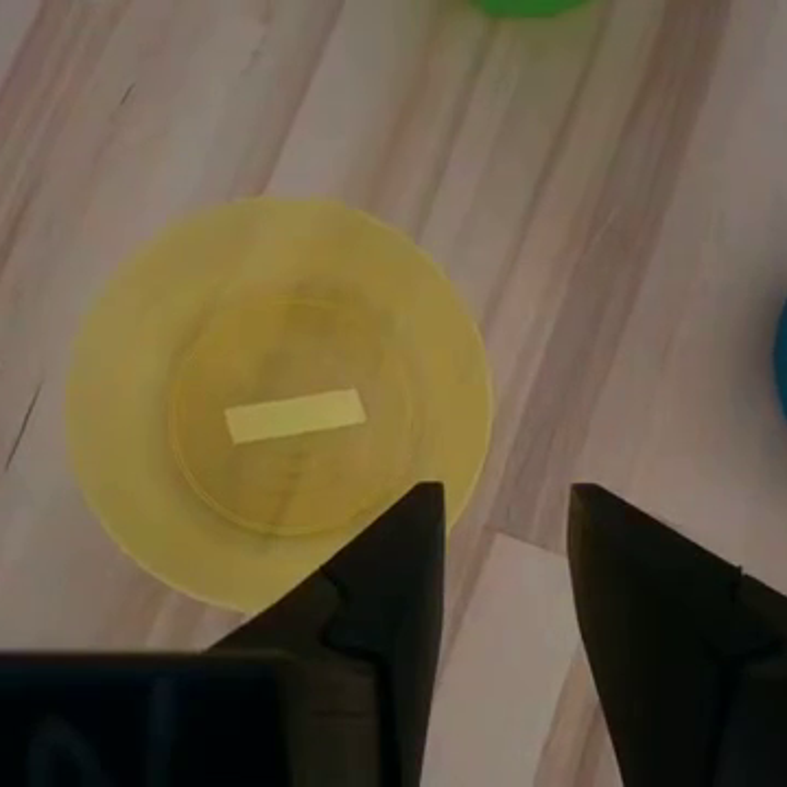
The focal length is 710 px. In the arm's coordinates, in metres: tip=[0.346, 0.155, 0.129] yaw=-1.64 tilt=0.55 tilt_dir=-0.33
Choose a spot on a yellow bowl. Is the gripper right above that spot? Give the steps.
Yellow bowl: at (276, 394)
Going straight down, the gripper lands at: (424, 529)
Offset right in the picture ~ -0.050 m
Offset up in the picture ~ 0.044 m
Picture right, in the arm's axes = (cos(yaw), sin(yaw)) = (cos(-1.64), sin(-1.64)) = (-0.069, -0.998)
Picture up, in the arm's axes = (-sin(yaw), cos(yaw)) = (0.998, -0.069)
Move = offset right * picture right + offset up * picture up = -0.050 * (-0.069, -0.998) + 0.044 * (0.998, -0.069) = (0.047, 0.047) m
Goal = tip + move = (0.346, 0.155) + (0.047, 0.047) = (0.393, 0.202) m
Length of the move = sqrt(0.047**2 + 0.047**2) = 0.066 m
Lined up (within 0.02 m)? 0.066 >= 0.02, so no
